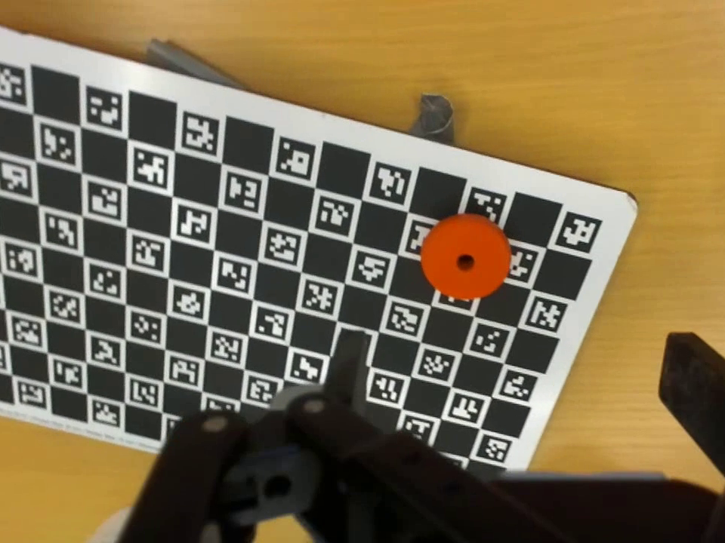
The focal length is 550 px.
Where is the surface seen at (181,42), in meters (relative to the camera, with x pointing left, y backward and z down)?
(0.075, -0.241, -0.096)

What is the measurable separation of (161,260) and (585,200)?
0.188m

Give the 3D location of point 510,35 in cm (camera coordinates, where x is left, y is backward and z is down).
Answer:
(-5.9, -21.8, -9.4)

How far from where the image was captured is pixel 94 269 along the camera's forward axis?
0.272 metres

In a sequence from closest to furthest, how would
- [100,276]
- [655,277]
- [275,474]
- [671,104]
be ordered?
[275,474] → [671,104] → [655,277] → [100,276]

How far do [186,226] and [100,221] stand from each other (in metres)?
0.040

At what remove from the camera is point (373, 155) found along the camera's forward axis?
224 mm

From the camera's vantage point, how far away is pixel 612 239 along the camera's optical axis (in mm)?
220

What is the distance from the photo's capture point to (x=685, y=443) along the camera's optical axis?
26.9 centimetres

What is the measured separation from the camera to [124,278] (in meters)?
0.271

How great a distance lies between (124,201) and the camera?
0.254m

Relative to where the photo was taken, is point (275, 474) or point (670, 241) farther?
point (670, 241)

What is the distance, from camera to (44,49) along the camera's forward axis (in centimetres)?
23.2

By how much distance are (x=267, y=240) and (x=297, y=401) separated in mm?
142

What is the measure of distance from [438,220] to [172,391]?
16.7 cm

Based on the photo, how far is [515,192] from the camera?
0.719ft

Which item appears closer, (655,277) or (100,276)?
(655,277)

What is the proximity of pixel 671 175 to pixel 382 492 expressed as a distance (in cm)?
20.3

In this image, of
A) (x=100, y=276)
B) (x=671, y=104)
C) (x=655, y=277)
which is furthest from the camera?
(x=100, y=276)

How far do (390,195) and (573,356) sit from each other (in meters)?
0.111

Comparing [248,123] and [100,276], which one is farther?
[100,276]

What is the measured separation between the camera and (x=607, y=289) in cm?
24.7

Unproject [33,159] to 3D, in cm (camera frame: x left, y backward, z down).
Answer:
(14.1, -25.3, -4.8)
